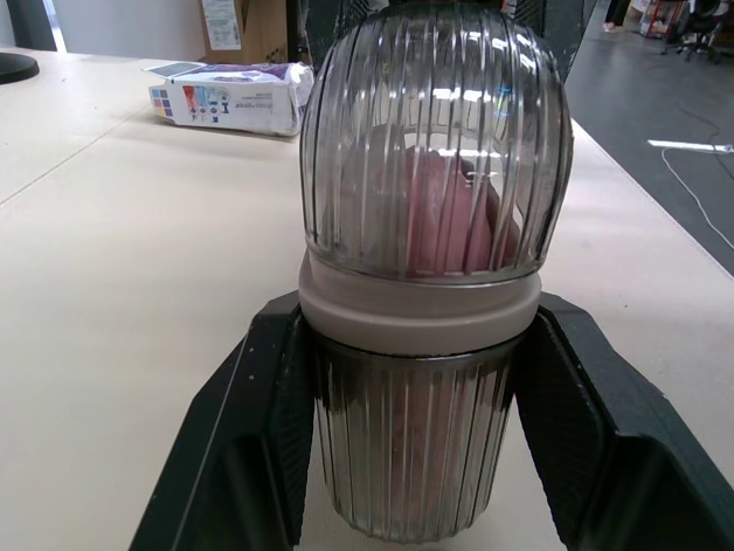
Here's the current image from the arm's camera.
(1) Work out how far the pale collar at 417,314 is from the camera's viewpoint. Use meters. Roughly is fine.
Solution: Roughly 0.07 meters.
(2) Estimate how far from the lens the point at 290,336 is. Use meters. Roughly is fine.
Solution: 0.07 meters, roughly.
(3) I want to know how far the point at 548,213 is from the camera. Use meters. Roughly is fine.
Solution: It's roughly 0.07 meters from the lens.
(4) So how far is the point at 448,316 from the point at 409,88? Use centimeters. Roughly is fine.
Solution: I get 3 centimeters.
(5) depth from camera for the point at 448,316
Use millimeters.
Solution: 67 millimeters or so.
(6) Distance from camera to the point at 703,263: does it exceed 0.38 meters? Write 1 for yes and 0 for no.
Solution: 0
